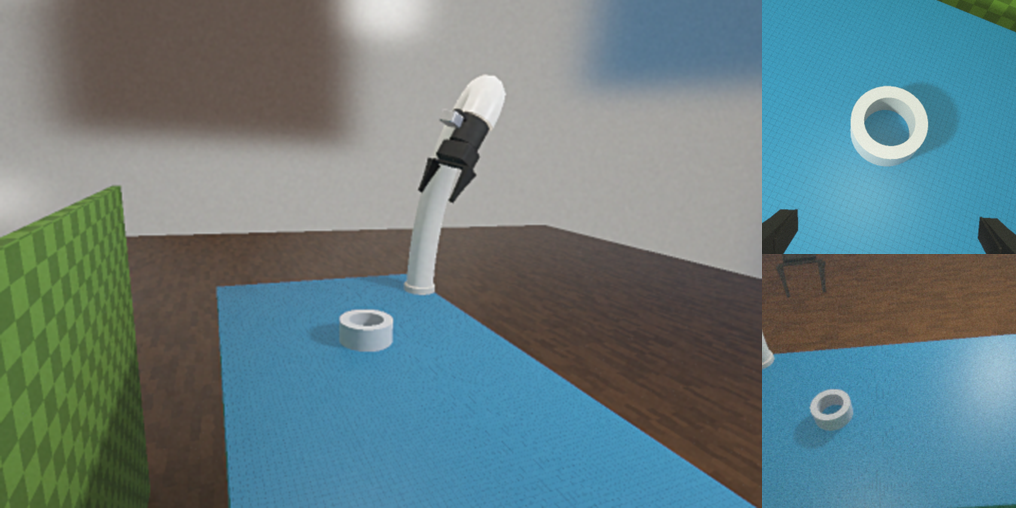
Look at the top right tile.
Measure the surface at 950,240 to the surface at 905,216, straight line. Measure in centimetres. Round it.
Somewhere around 7 cm.
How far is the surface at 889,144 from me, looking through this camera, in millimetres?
About 477 mm from the camera.
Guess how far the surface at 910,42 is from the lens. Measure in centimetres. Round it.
55 cm or so.
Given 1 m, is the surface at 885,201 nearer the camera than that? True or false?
True.
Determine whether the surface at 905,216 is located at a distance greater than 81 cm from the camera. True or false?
False.
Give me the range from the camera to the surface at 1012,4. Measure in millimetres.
Maybe 790 mm.
